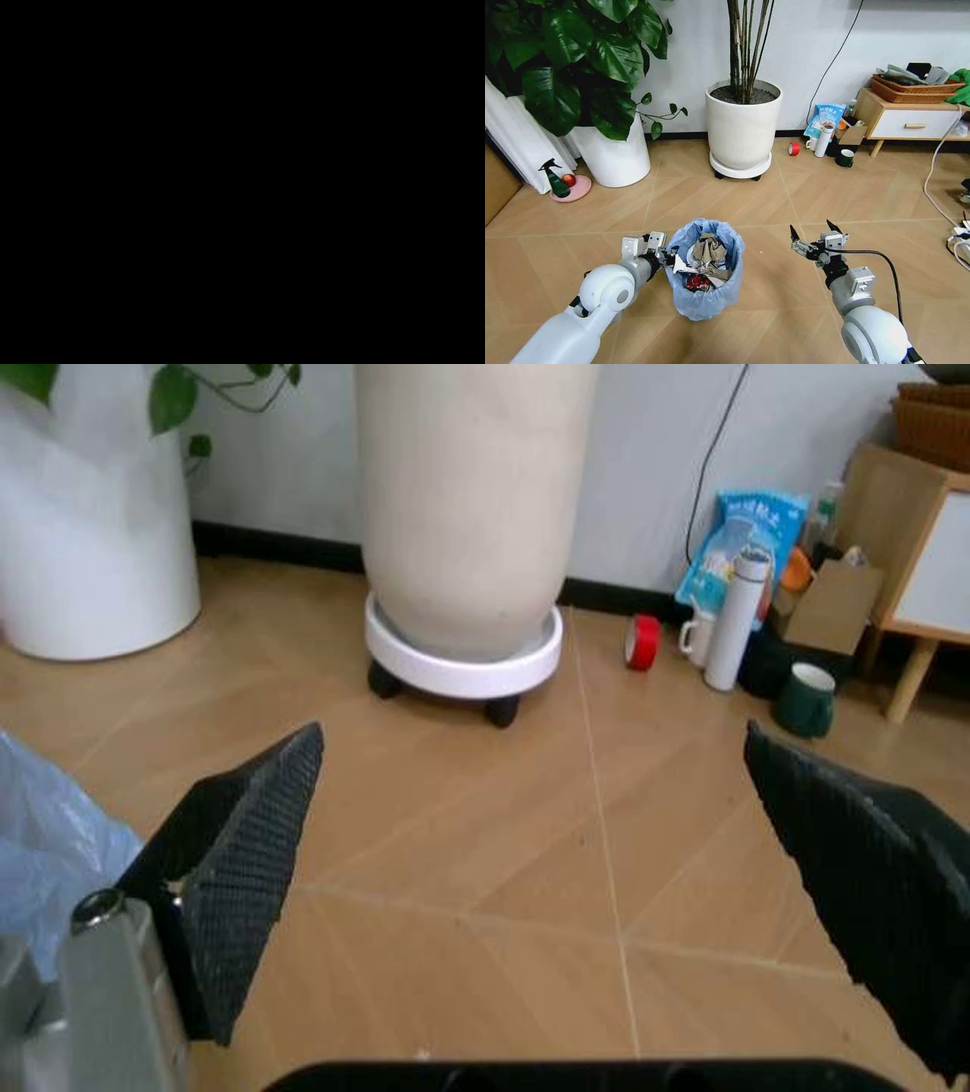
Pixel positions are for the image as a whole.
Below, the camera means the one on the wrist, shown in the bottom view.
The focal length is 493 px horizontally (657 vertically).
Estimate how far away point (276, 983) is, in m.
0.551
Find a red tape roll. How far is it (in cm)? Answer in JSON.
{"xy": [643, 642], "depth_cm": 107.4}
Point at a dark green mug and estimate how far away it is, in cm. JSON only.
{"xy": [805, 698], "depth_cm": 96.7}
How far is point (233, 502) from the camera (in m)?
1.300
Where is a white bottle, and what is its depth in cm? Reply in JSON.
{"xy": [734, 619], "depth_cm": 103.4}
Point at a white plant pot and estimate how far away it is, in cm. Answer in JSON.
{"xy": [470, 500], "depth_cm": 72.2}
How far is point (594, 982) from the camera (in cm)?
59.4
